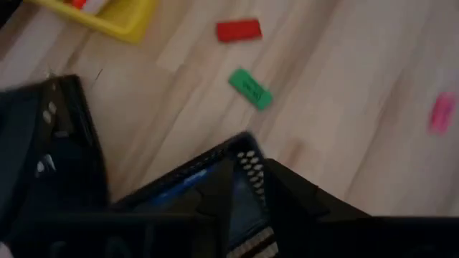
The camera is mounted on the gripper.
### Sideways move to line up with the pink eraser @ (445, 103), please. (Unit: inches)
10.4 inches to the right

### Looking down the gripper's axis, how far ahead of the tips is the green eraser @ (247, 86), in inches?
Approx. 6.0 inches

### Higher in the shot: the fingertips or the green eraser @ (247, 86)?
The green eraser @ (247, 86)

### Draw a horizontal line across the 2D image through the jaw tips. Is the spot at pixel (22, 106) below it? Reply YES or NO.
NO

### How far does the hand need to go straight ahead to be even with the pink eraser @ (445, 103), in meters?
Approx. 0.194 meters

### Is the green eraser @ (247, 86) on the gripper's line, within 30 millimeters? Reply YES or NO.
YES

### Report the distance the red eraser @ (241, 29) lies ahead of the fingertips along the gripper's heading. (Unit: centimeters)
Approx. 17.4 centimeters

